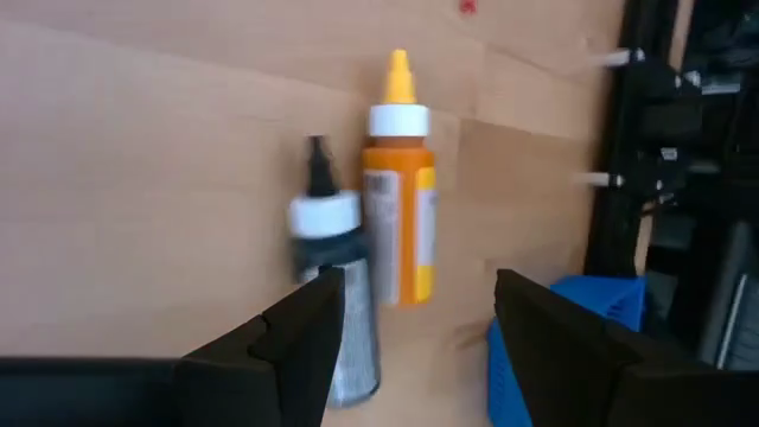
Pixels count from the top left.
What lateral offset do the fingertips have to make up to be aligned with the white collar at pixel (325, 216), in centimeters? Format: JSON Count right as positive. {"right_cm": -3.4}
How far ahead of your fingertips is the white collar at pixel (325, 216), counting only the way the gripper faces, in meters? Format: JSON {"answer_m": 0.054}
